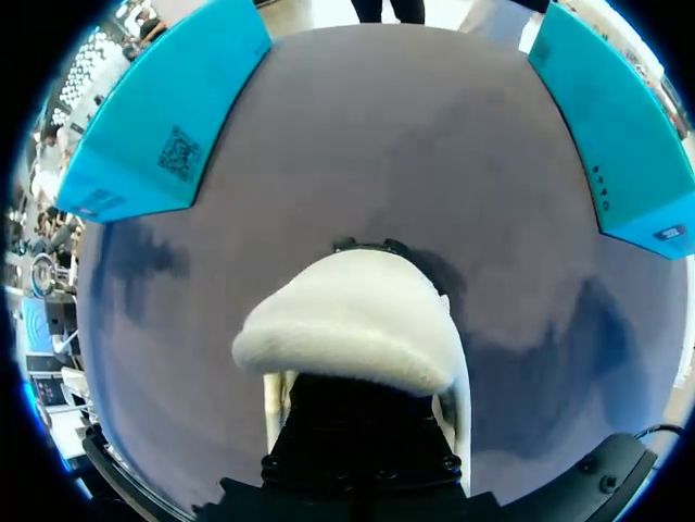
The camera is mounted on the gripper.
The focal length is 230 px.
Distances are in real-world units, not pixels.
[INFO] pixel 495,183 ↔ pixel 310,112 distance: 17.4cm
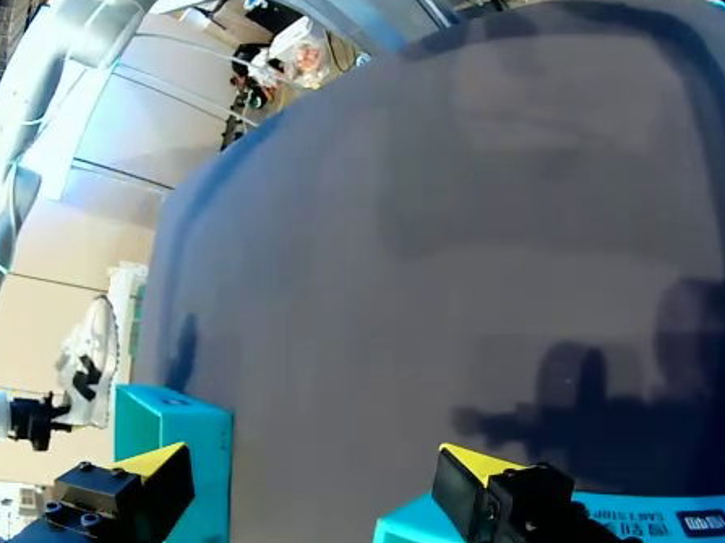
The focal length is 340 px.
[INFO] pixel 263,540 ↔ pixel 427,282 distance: 48.3cm
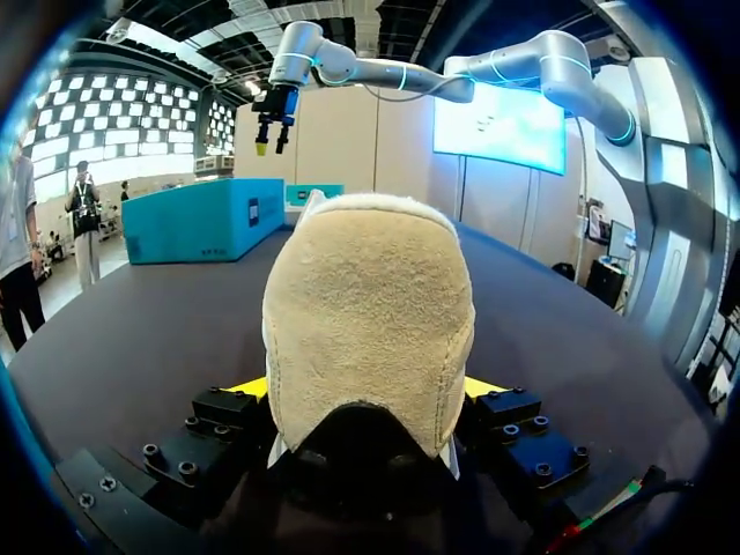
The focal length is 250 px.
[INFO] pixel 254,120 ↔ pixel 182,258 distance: 246.7cm
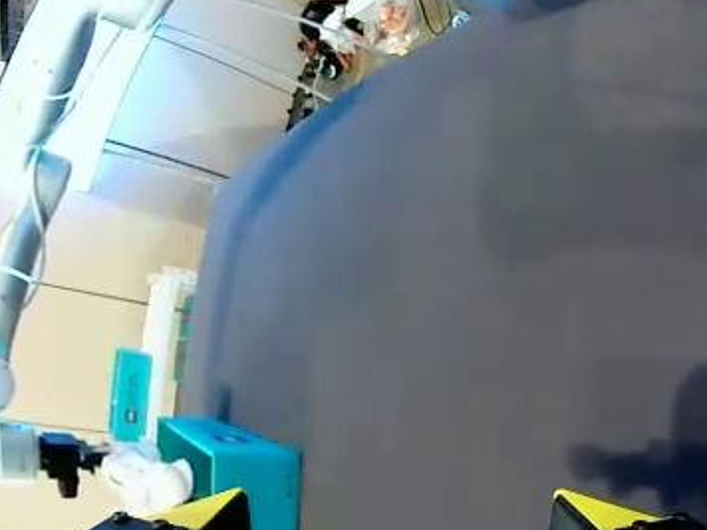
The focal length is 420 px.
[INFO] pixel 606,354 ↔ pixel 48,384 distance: 253.3cm
